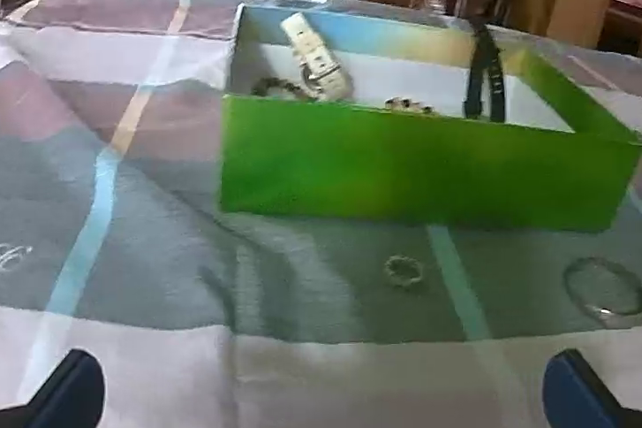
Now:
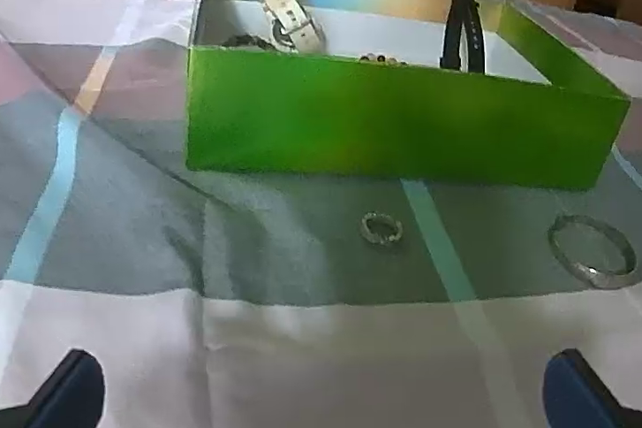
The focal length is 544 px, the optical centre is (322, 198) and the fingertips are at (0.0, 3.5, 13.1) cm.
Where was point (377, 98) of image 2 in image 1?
[402, 146]
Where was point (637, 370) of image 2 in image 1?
out of view
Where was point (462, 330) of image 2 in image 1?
[479, 367]
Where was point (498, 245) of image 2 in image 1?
[515, 287]
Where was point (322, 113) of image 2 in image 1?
[350, 159]
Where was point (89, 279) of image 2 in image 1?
[127, 314]
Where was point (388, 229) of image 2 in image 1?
[411, 271]
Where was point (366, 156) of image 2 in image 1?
[391, 200]
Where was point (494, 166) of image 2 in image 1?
[514, 210]
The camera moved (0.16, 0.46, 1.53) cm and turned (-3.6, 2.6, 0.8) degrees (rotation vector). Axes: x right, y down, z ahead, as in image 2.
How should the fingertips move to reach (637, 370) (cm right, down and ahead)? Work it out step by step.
In image 1: out of view, so can't triangulate
Estimated depth ≈ 22.4 cm
Right of the camera ≈ 15.4 cm
Down from the camera ≈ 8.4 cm
From the fingertips = (right, down, depth) − fingertips = (15.4, 8.4, 22.4) − (0.0, 3.5, 13.1) = (15.4, 4.9, 9.3) cm
Between the fingers? no
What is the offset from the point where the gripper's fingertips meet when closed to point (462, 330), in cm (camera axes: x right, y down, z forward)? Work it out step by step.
In image 1: (479, 367)
Lens distortion: too large to triangulate
Estimated depth ≈ 23.3 cm
Right of the camera ≈ 6.3 cm
Down from the camera ≈ 5.9 cm
From the fingertips = (right, down, depth) − fingertips = (6.3, 5.9, 23.3) − (0.0, 3.5, 13.1) = (6.3, 2.4, 10.2) cm
Between the fingers? no
